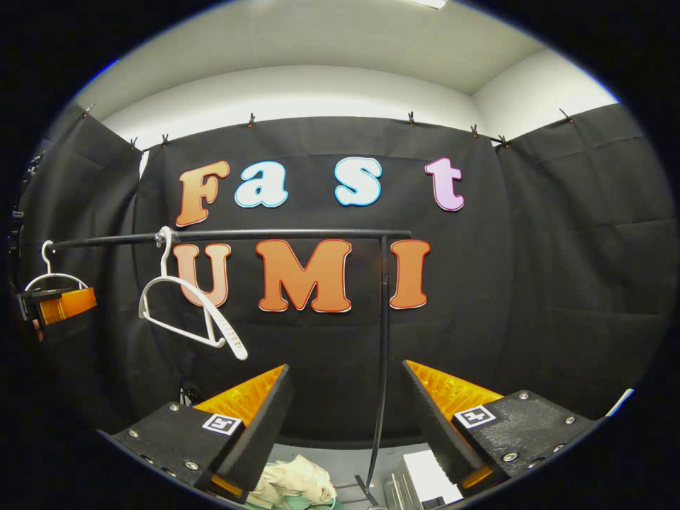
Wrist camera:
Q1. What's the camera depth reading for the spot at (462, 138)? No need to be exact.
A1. 97 centimetres

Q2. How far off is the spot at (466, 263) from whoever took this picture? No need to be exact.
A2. 91 centimetres

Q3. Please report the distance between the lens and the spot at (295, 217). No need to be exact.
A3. 89 centimetres

